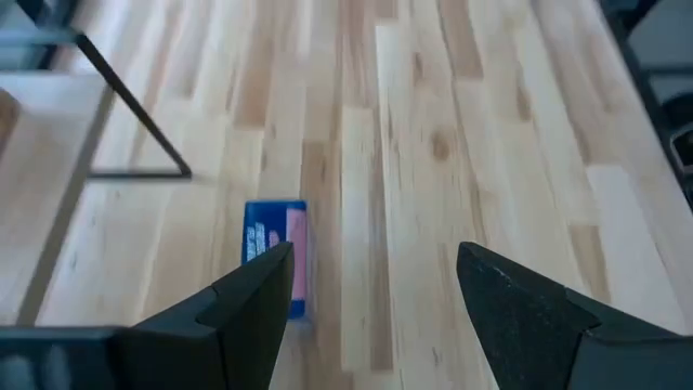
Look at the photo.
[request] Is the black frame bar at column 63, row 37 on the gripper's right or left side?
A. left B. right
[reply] A
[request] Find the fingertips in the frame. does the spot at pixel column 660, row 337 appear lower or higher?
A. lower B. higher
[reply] A
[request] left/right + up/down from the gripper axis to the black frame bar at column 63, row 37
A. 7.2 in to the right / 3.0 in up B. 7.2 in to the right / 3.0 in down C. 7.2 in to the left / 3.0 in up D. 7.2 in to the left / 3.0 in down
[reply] C
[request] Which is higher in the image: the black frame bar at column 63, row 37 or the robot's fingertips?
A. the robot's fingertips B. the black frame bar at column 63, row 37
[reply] B
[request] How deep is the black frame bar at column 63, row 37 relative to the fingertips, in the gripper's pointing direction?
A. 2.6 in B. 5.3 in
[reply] B
